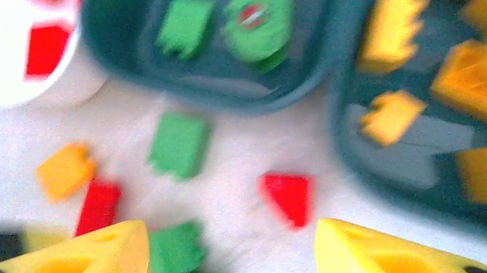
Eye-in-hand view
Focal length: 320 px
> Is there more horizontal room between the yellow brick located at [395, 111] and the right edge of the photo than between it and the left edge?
No.
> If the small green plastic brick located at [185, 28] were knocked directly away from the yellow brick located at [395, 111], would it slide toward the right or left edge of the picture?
Left.
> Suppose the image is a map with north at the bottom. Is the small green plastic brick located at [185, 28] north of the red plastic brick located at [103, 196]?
No.
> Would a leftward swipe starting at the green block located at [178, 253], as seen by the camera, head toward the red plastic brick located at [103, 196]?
Yes.
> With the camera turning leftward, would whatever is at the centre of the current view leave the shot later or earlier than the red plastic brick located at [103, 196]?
Earlier.
